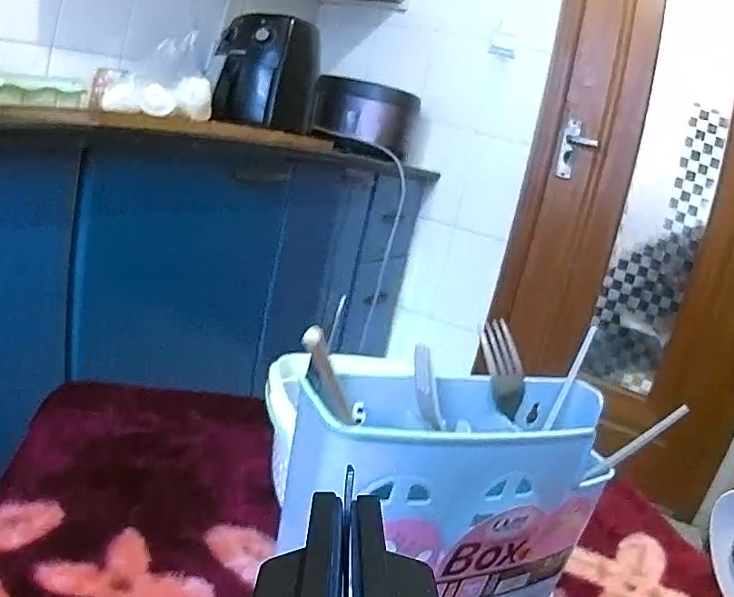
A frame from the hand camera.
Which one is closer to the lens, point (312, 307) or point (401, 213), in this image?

Point (312, 307)

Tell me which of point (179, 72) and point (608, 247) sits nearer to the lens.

Point (179, 72)

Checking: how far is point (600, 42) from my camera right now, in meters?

1.43 m

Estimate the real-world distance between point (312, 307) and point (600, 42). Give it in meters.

1.14 m

